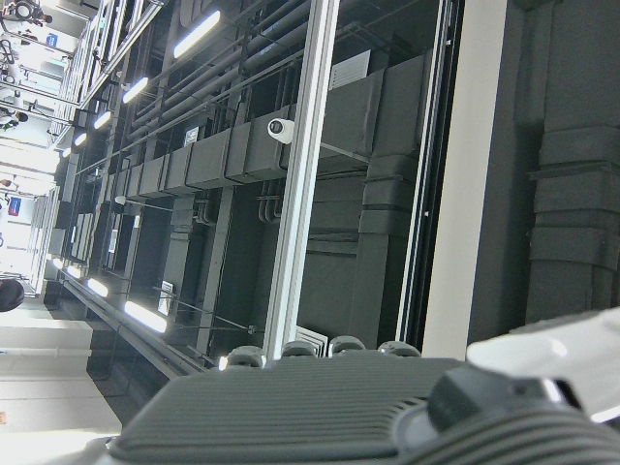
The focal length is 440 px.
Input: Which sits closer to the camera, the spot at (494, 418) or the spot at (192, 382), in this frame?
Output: The spot at (494, 418).
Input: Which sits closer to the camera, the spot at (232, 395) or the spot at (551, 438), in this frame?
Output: The spot at (551, 438).
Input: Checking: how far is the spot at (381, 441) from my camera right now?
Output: Estimated at 9 cm.
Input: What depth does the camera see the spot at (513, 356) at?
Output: Its depth is about 9 cm.
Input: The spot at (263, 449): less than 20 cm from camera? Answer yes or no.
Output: yes
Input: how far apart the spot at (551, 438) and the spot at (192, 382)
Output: My estimate is 8 cm.
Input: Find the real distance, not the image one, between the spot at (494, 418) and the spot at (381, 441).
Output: Estimated: 2 cm.
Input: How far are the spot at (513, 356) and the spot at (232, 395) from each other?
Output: ~6 cm
